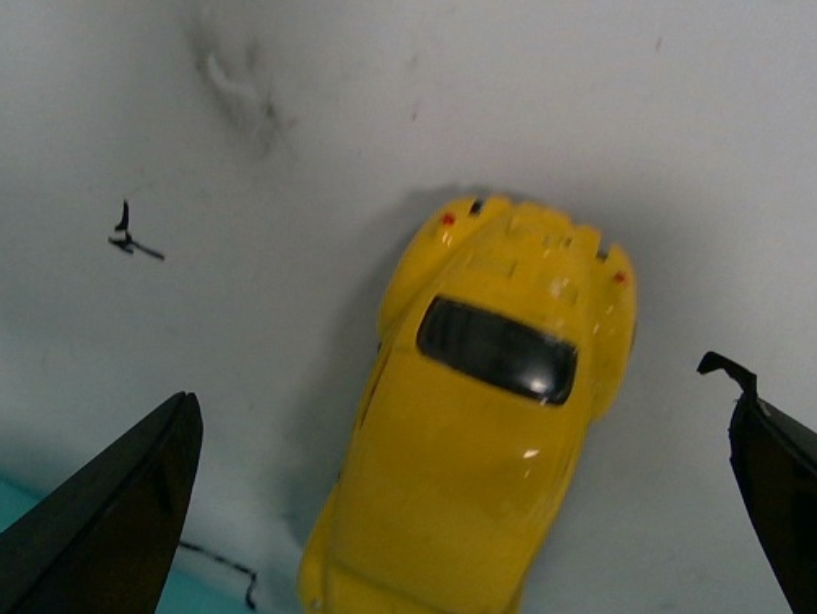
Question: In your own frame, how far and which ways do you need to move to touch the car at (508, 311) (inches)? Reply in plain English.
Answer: Along the gripper's own axes, the car at (508, 311) is offset from the fingertips by 0.4 inches right, 0.4 inches up and 0.4 inches forward.

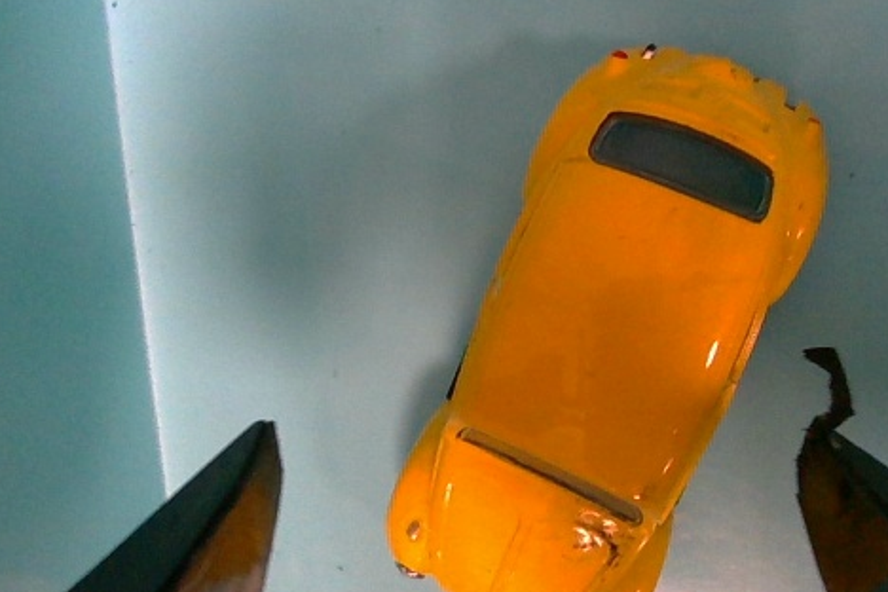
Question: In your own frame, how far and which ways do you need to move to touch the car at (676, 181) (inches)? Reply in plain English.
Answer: Along the gripper's own axes, the car at (676, 181) is offset from the fingertips by 0.8 inches right, 1.2 inches up and 0.5 inches forward.

